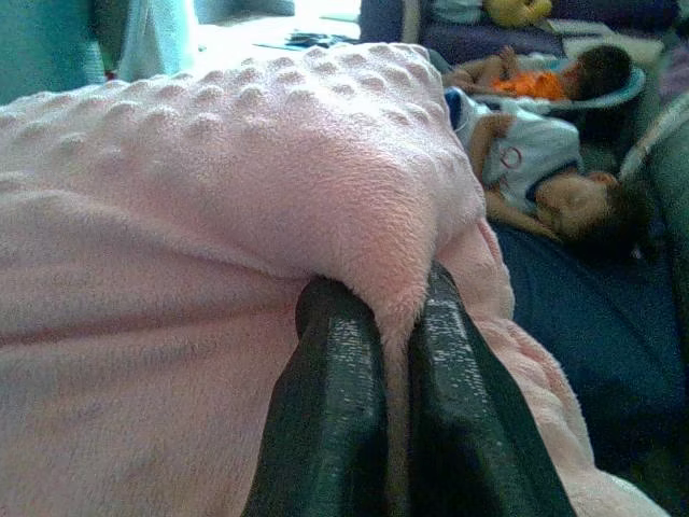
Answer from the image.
What's the z-distance of the point at (202, 115) from the camera? I need it in millimetres. Roughly is fine. Reply in plain English. The camera is 113 millimeters from the point at (202, 115).
Measure the straight-line distance from the point at (99, 163) to the point at (15, 301). I need it in millimetres. Roughly is fine. Reply in plain English. 38 millimeters or so.
Estimate the distance that separates the point at (202, 115) and the point at (670, 372). I need it in millimetres. Roughly is fine. Reply in plain English. Around 787 millimeters, point to point.
Along the viewing direction, how far away is the point at (47, 347)? I need it in millimetres. Roughly is fine. Reply in plain English. I'd estimate 94 millimeters.
The point at (47, 347) from the point at (68, 320), distance? I need it in millimetres. Roughly is fine. Reply in plain English. Estimated: 7 millimeters.
